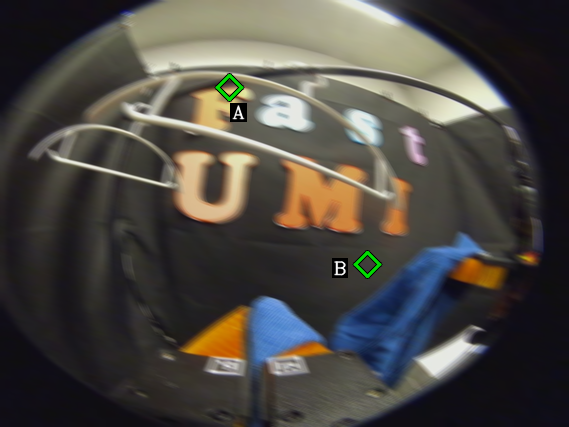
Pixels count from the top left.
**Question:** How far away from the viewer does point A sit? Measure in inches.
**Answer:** 26.8 in

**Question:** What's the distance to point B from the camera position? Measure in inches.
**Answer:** 30.0 in

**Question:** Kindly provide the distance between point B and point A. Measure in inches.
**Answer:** 43.7 in

